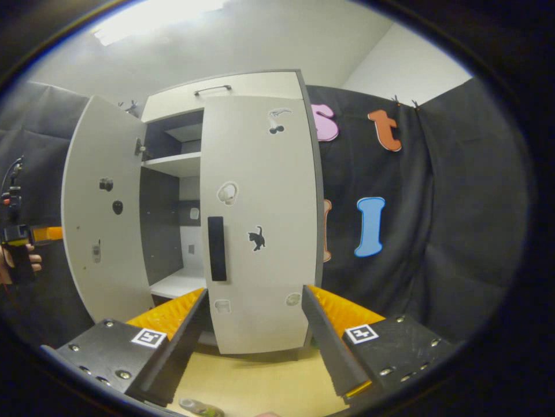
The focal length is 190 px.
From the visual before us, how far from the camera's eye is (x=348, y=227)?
79.6 centimetres

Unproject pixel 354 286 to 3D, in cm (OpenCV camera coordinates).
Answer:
(40.7, 44.3, 82.0)

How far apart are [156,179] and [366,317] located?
0.661m

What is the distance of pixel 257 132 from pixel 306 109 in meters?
0.173

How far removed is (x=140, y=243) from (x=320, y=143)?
32.25 inches

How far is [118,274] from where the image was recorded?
0.978 ft

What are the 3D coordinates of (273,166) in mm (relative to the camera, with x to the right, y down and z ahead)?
(-6, -101, 385)

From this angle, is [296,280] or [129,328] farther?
[296,280]

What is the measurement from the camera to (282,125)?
39.2 cm

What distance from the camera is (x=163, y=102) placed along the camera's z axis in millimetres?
420

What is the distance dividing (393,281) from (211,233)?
1.015 m

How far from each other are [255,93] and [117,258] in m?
0.621

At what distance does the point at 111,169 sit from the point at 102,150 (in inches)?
2.43

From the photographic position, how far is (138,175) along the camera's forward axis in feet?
1.363

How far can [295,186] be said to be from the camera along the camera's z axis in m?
0.402

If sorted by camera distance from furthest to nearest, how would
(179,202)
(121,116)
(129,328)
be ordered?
(179,202), (121,116), (129,328)

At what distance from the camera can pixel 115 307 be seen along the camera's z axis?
0.821 feet

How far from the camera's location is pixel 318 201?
419 mm

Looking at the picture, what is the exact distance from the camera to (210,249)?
32.3cm

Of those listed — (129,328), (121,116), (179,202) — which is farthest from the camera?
(179,202)

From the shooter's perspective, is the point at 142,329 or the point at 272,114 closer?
the point at 142,329

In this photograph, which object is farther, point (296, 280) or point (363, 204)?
point (363, 204)

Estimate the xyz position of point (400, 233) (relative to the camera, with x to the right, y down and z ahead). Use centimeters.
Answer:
(64.2, 13.5, 79.9)
